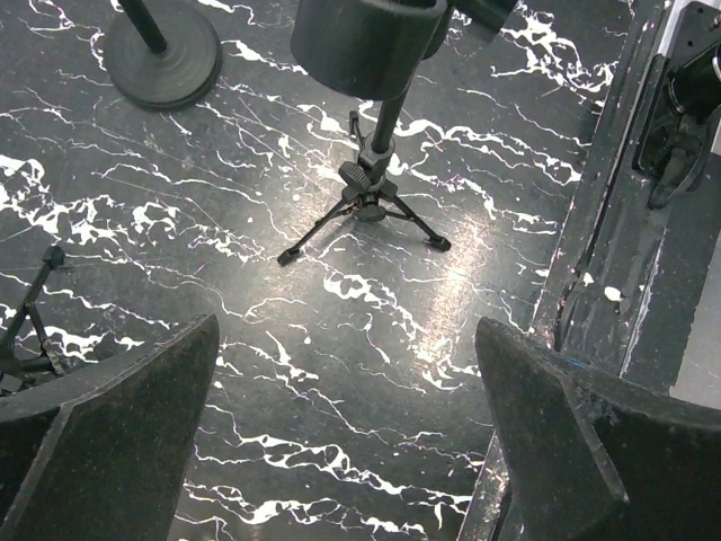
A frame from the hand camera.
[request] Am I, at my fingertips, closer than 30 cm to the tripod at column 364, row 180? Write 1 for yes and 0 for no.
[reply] 1
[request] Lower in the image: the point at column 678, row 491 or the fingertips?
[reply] the point at column 678, row 491
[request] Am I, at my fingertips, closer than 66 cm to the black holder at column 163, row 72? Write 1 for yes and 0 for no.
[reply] 1
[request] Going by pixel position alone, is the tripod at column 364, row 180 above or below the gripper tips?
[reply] above
